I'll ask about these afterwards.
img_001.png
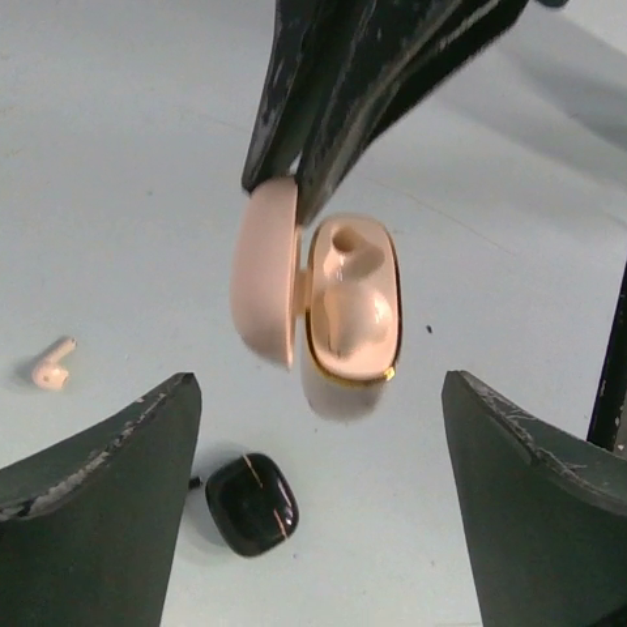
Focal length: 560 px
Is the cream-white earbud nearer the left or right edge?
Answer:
Left
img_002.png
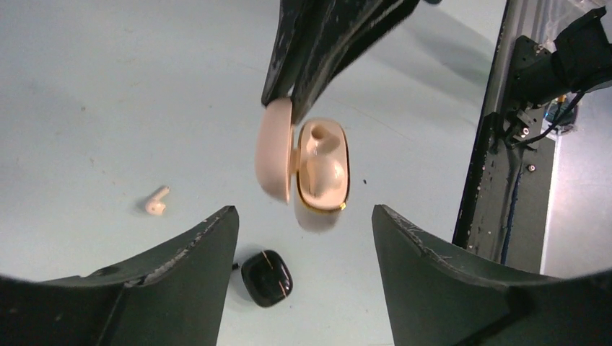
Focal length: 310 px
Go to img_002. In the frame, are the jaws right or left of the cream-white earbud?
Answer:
Right
